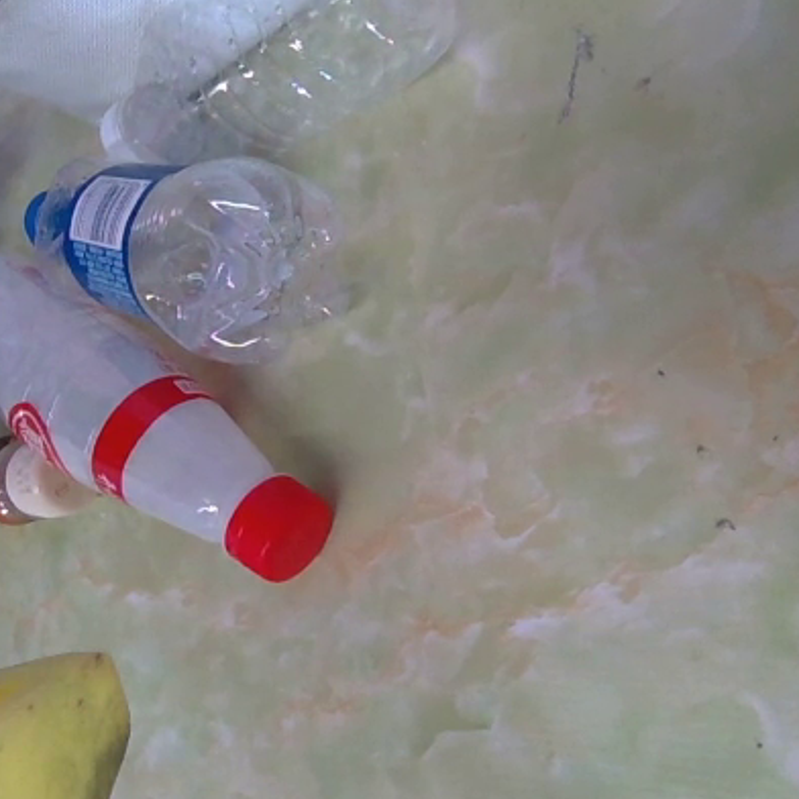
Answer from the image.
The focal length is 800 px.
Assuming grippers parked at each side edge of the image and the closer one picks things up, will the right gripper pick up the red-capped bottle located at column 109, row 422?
no
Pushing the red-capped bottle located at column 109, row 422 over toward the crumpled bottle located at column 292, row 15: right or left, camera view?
right
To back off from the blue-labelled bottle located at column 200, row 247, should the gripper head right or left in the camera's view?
right
